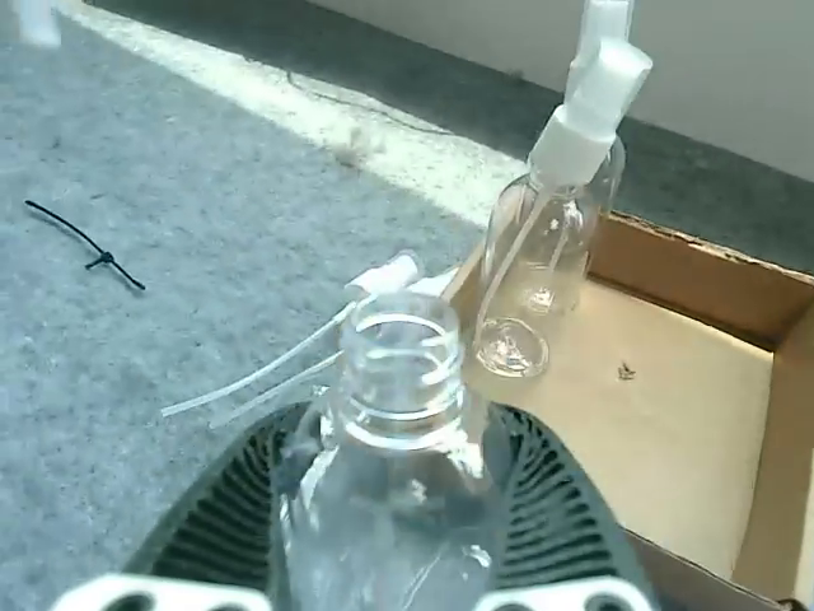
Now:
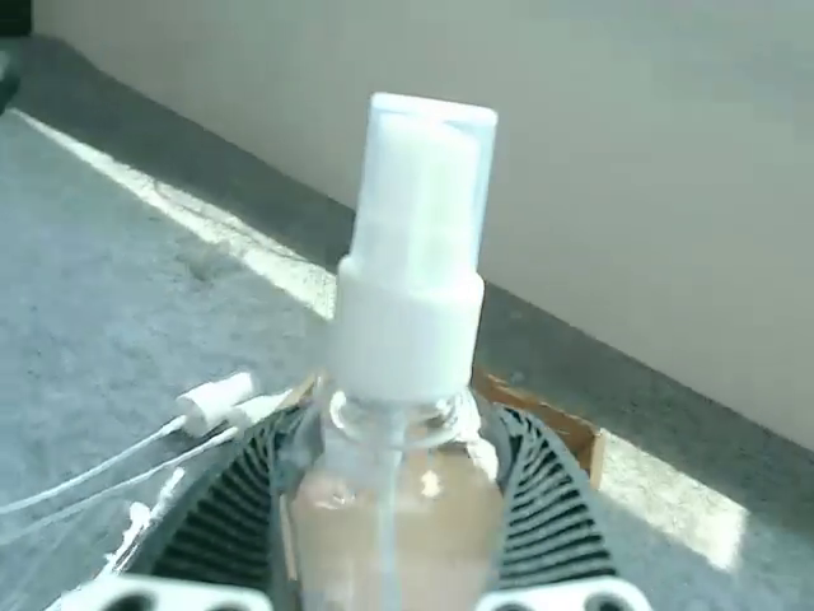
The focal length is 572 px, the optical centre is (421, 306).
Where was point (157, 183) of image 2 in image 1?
[290, 76]
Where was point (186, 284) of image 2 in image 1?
[335, 174]
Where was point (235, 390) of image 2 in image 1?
[400, 273]
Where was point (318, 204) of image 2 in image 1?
[454, 69]
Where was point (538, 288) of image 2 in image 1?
[727, 124]
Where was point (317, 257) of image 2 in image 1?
[461, 128]
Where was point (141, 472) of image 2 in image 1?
[325, 358]
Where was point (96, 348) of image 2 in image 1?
[263, 245]
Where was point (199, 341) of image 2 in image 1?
[356, 229]
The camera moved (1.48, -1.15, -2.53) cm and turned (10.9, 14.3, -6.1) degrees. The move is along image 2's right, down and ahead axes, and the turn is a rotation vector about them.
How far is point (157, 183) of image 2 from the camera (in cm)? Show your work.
In image 1: (290, 76)
Lens distortion: small
With the camera's turn undone = (290, 76) rotated by (-10.9, -14.3, 6.1) degrees = (162, 161)
Parallax in y = 161 − 183 = -22 px
Pixels from centre = 161 − 306 = -145 px
Depth = (focal length × move down − pixels from centre × move ahead) / parallax = (572 × (-1.15) − (-145) × (-2.53)) / (-22) = (-657.8 − 366.85) / (-22) = -1024.65 / (-22) = 46.6 cm
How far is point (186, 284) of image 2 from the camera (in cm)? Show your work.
In image 1: (335, 174)
Lens distortion: small
With the camera's turn undone = (335, 174) rotated by (-10.9, -14.3, 6.1) degrees = (194, 264)
Parallax in y = 264 − 284 = -20 px
Pixels from centre = 264 − 306 = -42 px
Depth = (focal length × move down − pixels from centre × move ahead) / parallax = (572 × (-1.15) − (-42) × (-2.53)) / (-20) = (-657.8 − 106.26) / (-20) = -764.06 / (-20) = 38.2 cm
